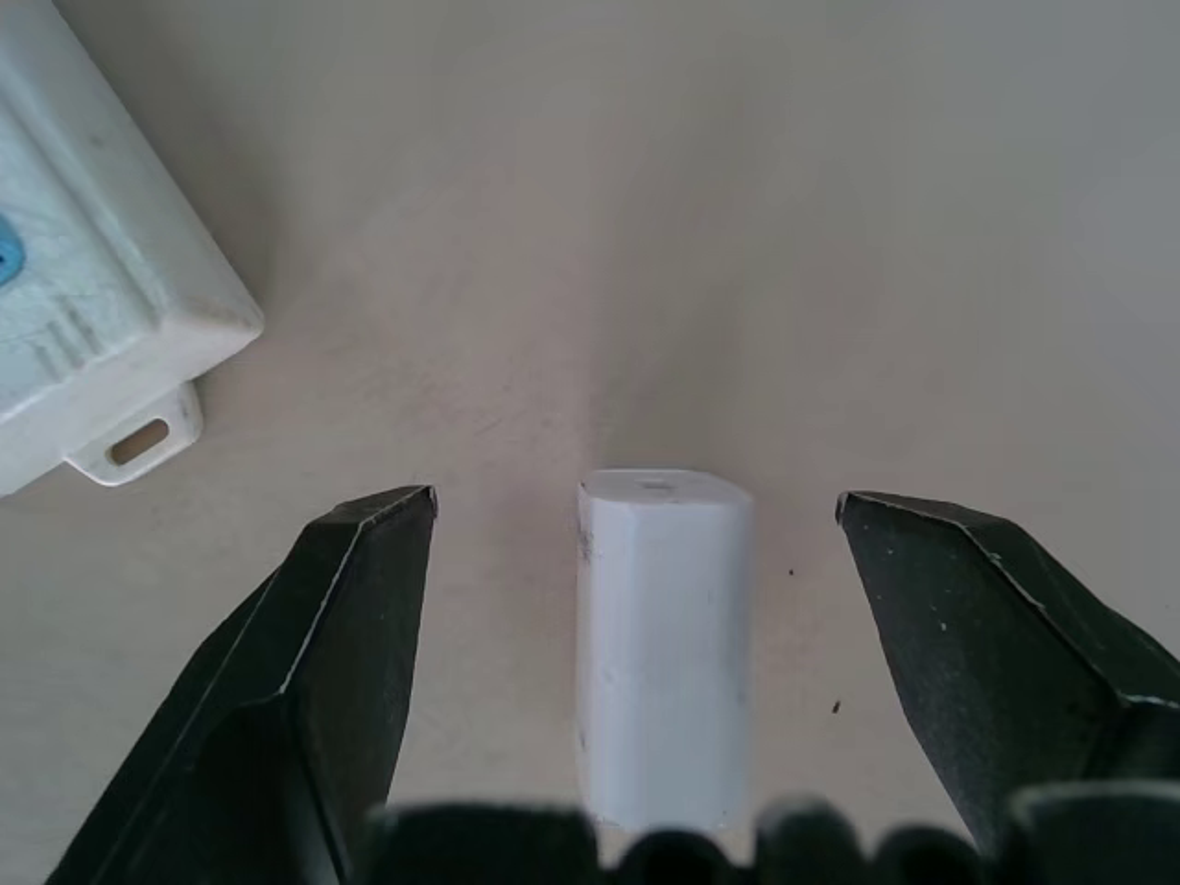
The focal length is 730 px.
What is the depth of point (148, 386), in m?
0.110
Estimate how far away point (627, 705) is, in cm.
10.0
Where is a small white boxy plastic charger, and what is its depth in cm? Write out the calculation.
Location: (666, 539)
Opposite edges: (577, 649), (749, 651)
Size in the image = √((749 - 577)² + (651 - 649)²) = 172 px
True size ≈ 2.4 cm
Depth = focal length × true size / size in the image = 730 × 2.4 / 172 = 10.2 cm
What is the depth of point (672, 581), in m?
0.099
